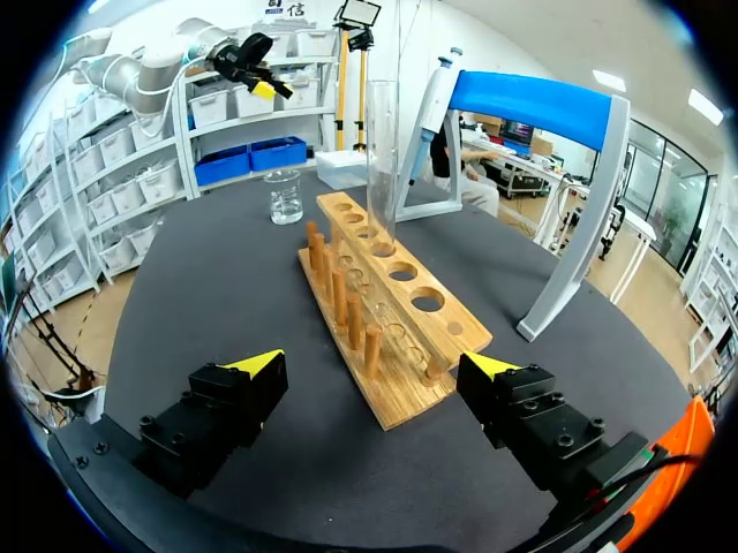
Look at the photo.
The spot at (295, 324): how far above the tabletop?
0.0 centimeters
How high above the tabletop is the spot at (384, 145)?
16.7 centimeters
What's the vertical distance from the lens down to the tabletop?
19.1 centimeters
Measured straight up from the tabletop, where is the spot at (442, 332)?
8.5 centimeters
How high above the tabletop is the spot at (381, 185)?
13.9 centimeters
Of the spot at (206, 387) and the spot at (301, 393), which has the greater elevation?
The spot at (206, 387)
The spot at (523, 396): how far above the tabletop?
12.2 centimeters
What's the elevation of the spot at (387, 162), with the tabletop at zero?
15.5 centimeters
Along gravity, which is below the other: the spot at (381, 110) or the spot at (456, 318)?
The spot at (456, 318)
